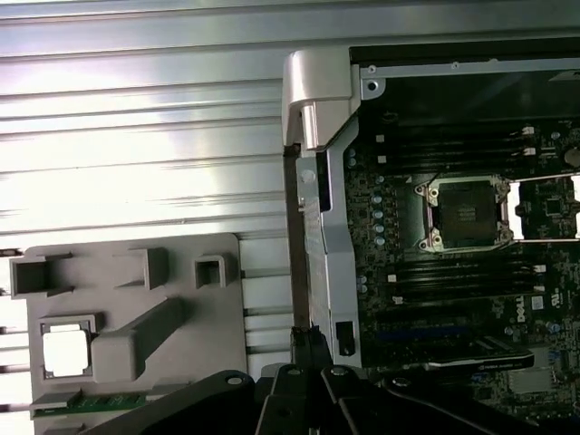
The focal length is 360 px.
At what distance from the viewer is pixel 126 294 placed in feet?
1.194

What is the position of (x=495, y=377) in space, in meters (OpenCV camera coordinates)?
(0.210, 0.155, 0.360)

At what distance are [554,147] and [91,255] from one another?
488mm

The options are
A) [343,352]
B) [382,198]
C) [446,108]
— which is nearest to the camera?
[343,352]

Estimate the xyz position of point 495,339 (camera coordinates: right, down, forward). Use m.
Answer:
(0.188, 0.105, 0.323)

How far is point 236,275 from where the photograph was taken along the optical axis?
0.369m

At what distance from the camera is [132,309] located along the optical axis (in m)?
0.364

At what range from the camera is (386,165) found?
0.356 metres

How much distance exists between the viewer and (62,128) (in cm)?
37.1

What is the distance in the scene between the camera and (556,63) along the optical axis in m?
0.212

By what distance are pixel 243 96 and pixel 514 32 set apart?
0.296 metres

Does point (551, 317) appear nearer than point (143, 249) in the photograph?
No

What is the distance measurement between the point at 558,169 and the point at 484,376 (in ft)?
0.736

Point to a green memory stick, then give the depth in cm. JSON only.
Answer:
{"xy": [91, 400], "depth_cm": 35.3}

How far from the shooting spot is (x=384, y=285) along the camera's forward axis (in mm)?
357

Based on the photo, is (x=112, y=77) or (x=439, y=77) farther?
(x=112, y=77)

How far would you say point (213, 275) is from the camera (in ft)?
1.177

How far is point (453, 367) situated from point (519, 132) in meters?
0.236
